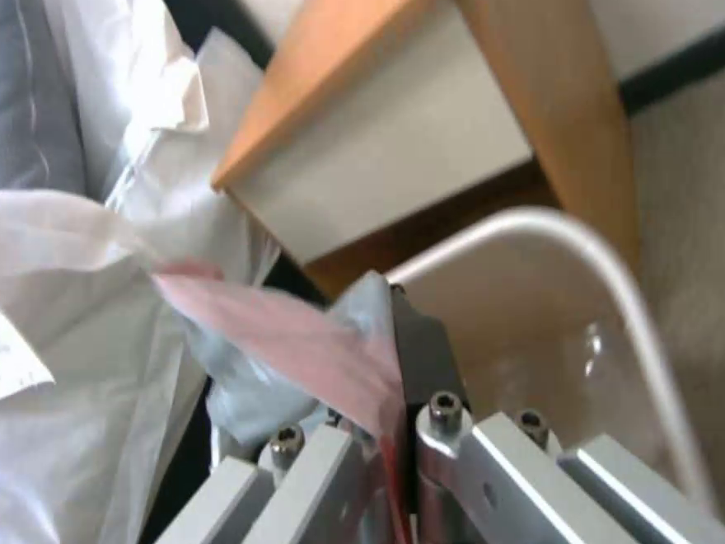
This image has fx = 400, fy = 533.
Measured from the camera, the spot at pixel [632, 121] is 65.8 centimetres away.
The spot at pixel [8, 349] lies at a distance from the spot at pixel [156, 82] of about 39.5 centimetres.
Of the spot at pixel [156, 82] and the spot at pixel [74, 224], nearest the camera position is the spot at pixel [74, 224].
In the real scene, the spot at pixel [719, 485] and the spot at pixel [348, 164] are separated by 45.4 centimetres, point to point.
A string stretched from the spot at pixel [8, 491] to the spot at pixel [74, 224] would measure 20.3 centimetres.
The camera sees the spot at pixel [348, 164] at a depth of 45.4 centimetres.
